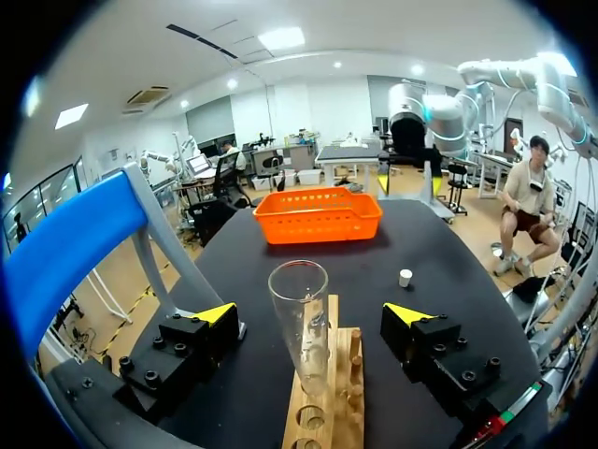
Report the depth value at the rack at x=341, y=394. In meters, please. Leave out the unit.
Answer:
0.164
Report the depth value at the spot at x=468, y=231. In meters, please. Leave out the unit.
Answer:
1.724
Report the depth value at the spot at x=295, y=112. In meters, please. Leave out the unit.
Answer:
4.239
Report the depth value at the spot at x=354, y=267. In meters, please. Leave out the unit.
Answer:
0.379
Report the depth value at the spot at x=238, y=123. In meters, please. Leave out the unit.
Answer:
4.599
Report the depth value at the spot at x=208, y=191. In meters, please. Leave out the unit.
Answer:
2.672
